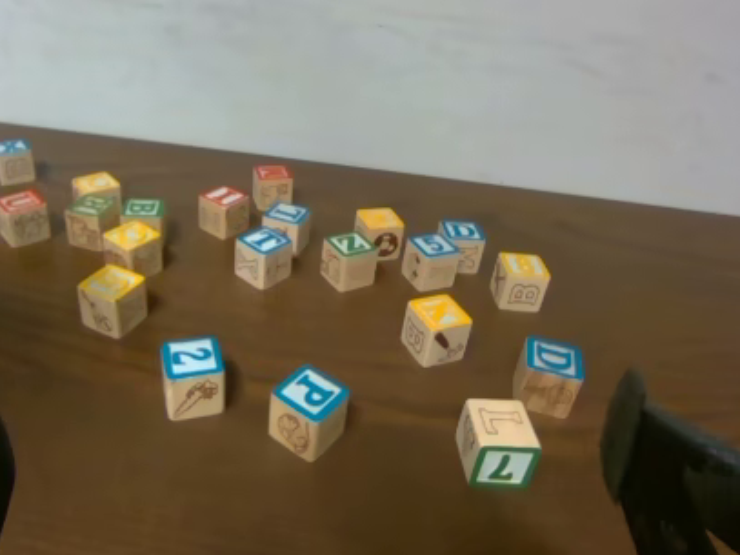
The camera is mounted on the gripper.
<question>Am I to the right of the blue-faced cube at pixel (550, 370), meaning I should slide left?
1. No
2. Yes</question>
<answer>1. No</answer>
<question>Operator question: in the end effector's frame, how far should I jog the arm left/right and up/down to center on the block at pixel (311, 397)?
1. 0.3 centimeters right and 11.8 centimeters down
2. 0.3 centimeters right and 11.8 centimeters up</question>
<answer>1. 0.3 centimeters right and 11.8 centimeters down</answer>
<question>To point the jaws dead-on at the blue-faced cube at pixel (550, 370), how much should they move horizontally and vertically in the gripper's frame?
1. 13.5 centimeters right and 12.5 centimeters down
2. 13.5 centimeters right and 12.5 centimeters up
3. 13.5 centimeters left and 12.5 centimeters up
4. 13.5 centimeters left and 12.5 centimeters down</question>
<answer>1. 13.5 centimeters right and 12.5 centimeters down</answer>
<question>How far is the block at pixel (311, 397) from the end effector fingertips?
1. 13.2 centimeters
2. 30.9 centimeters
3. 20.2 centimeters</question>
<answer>3. 20.2 centimeters</answer>
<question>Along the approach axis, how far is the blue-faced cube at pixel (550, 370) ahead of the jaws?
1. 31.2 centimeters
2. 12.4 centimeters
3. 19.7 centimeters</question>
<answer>3. 19.7 centimeters</answer>
